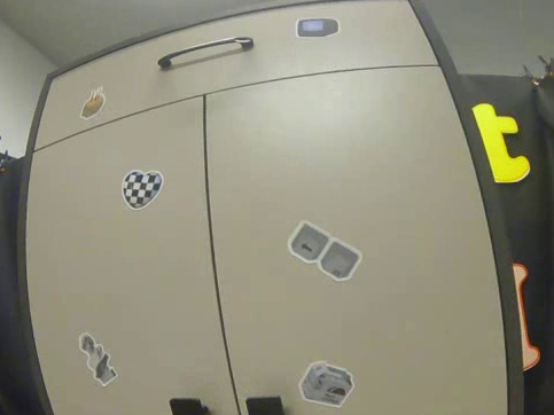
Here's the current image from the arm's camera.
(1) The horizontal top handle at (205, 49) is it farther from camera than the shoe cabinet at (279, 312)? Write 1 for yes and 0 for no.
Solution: 1
